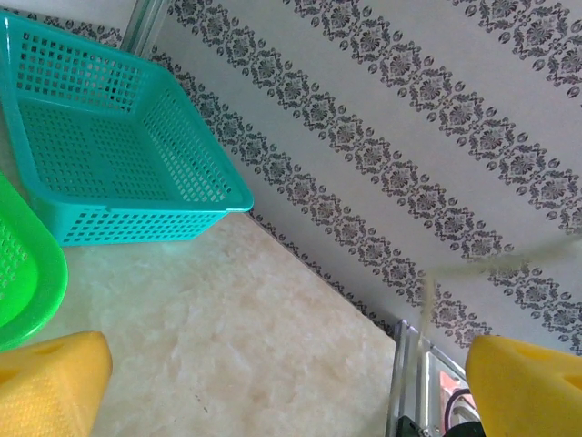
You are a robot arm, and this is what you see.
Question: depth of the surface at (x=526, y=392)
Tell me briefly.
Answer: I'd say 73 mm.

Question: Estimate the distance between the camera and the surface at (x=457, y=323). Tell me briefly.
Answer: Close to 655 mm.

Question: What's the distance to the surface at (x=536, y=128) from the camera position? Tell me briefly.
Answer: Approximately 509 mm.

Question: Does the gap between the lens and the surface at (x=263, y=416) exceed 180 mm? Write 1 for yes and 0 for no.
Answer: 1

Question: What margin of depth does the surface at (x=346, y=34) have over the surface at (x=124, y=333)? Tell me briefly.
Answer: The surface at (x=346, y=34) sits 192 mm further back.

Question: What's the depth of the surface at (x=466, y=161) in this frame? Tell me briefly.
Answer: Maybe 557 mm.

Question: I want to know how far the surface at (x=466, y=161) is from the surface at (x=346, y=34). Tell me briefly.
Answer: Just about 273 mm.

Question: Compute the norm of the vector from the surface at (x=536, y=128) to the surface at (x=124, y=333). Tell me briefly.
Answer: It's about 599 mm.

